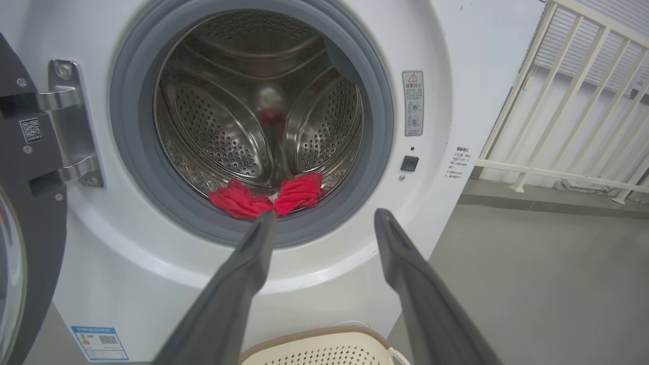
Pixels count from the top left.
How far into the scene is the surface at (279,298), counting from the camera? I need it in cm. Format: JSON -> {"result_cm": 41.1}
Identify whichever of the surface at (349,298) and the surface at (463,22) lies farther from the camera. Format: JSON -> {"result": "surface at (349,298)"}
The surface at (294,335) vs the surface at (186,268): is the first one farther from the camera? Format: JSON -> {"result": true}
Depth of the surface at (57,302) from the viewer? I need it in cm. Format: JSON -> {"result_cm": 34.4}
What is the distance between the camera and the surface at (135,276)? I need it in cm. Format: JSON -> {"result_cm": 34.0}
